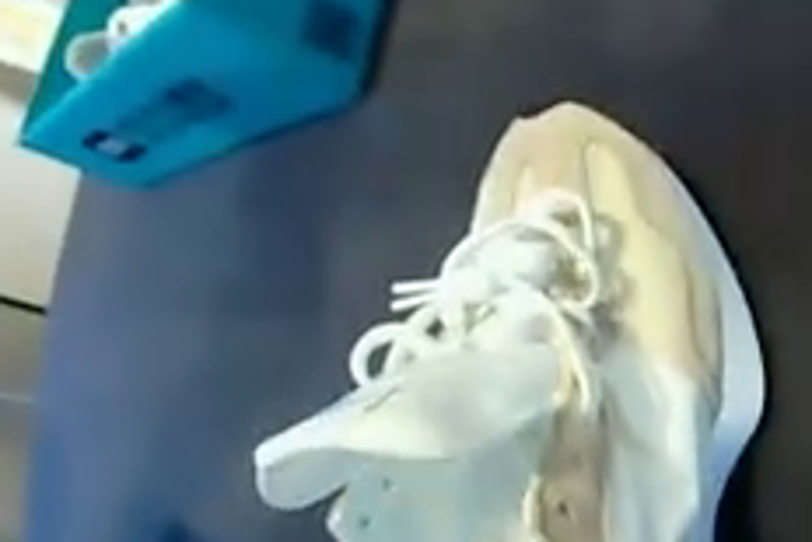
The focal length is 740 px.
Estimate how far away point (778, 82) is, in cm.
28.7
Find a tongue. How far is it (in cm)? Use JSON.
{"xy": [449, 403], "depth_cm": 17.4}
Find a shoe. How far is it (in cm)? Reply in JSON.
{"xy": [530, 452], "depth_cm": 18.9}
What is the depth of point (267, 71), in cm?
42.7
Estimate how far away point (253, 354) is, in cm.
47.8
